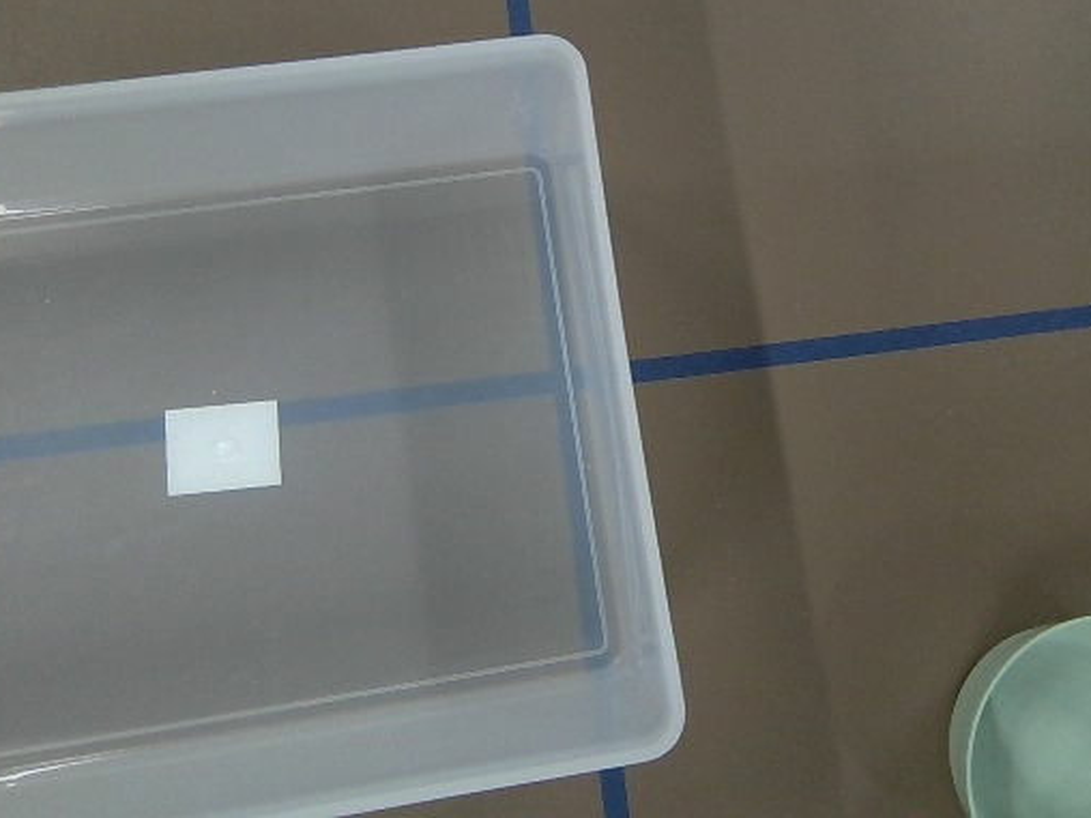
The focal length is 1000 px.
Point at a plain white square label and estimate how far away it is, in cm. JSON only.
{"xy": [224, 447], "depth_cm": 41.0}
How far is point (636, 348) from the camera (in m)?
0.434
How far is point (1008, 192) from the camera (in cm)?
46.3
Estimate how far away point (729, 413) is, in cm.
43.3
